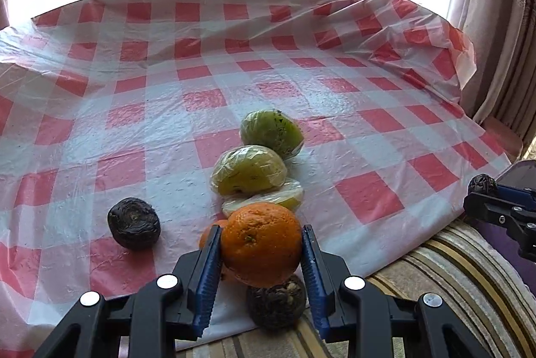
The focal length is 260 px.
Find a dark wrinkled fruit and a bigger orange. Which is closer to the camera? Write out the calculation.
Dark wrinkled fruit: at (132, 219), depth ≈ 17.8 cm
Bigger orange: at (262, 235), depth ≈ 10.1 cm
Compare the depths: 10.1 < 17.8
Closer: bigger orange
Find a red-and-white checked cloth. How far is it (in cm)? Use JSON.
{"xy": [120, 94], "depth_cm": 36.8}
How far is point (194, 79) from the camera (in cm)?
40.5
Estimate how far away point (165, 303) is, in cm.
6.6
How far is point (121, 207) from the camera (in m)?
0.179
